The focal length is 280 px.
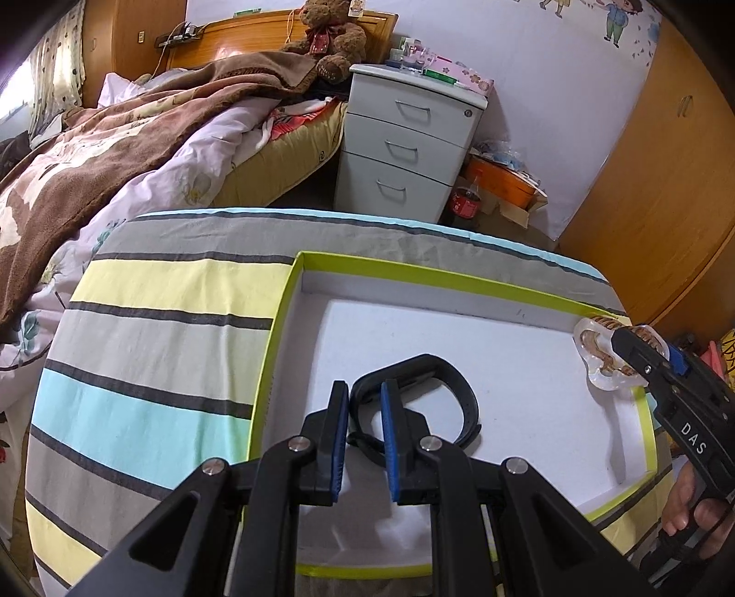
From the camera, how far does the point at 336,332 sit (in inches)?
6.30

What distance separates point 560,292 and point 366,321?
20.4 cm

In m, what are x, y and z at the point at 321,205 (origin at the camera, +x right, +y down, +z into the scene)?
(-0.160, -0.427, 1.029)

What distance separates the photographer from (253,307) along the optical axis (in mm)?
160

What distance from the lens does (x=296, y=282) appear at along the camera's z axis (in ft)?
0.48

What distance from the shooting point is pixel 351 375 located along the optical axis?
146 mm

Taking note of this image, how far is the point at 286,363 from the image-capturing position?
0.464ft

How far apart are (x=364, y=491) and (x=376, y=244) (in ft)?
0.55

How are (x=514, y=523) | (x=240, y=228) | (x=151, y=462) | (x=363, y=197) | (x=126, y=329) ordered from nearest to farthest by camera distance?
(x=514, y=523), (x=151, y=462), (x=126, y=329), (x=240, y=228), (x=363, y=197)

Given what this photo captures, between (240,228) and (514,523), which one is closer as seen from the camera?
(514,523)

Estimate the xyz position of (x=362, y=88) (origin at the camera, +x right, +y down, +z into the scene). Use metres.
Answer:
(-0.003, -0.658, 0.623)

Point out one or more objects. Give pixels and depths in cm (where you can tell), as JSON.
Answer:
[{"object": "tray", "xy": [416, 269], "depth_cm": 15.9}, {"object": "striped cloth", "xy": [152, 331], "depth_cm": 13.8}, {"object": "black band", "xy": [456, 388]}]

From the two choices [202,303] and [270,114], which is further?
[270,114]

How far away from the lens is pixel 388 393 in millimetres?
107

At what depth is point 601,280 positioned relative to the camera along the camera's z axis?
27.0 centimetres

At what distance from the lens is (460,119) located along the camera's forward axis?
61.0 centimetres

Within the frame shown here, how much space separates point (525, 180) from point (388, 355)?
1117 millimetres

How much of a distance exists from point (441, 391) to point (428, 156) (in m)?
0.80
